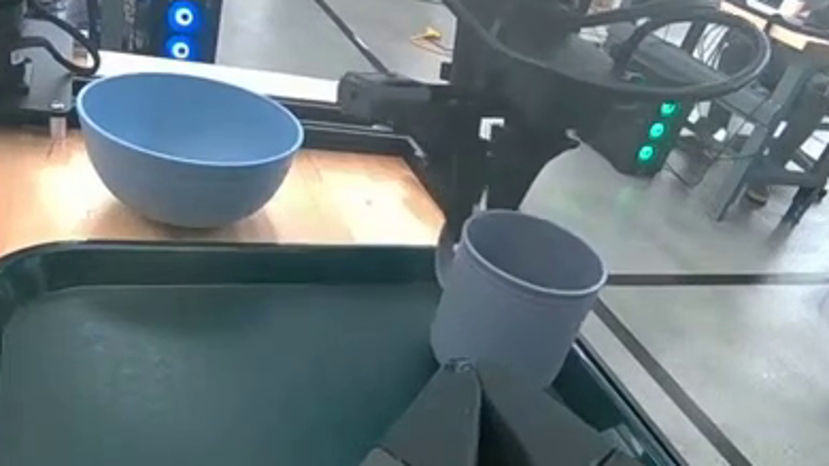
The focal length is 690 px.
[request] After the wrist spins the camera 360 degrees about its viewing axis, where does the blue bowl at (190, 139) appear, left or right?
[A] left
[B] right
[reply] A
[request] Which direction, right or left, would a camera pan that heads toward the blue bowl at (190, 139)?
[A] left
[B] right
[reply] A
